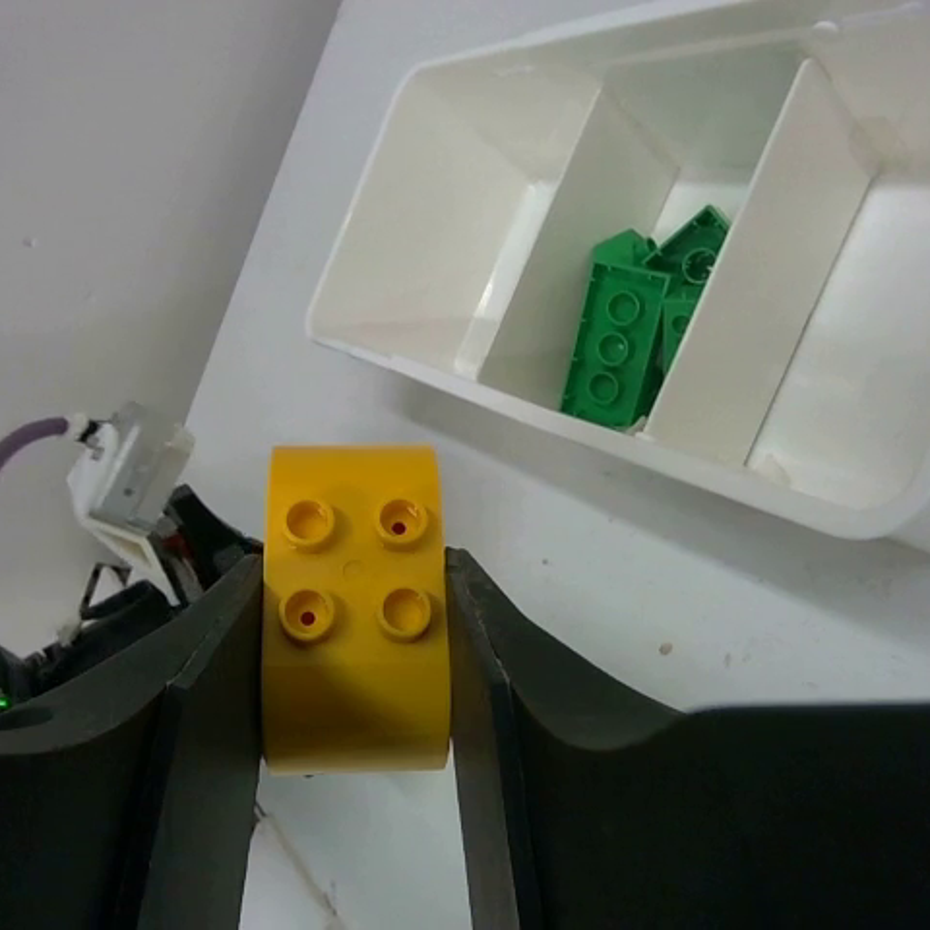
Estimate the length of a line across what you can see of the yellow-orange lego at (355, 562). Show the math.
Real span: about 5.7 cm
Opposite edges: (355, 448), (355, 770)
Span in the image = 770 - 448 = 322 px
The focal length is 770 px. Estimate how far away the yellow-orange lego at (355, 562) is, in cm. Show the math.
Depth = focal length * real span / span in the image = 770 * 5.7 / 322 = 13.6 cm
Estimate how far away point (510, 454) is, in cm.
37.7
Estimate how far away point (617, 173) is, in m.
0.31
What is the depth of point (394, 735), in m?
0.13
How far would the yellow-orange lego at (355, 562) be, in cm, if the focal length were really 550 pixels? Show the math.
Depth = focal length * real span / span in the image = 550 * 5.7 / 322 = 9.7 cm
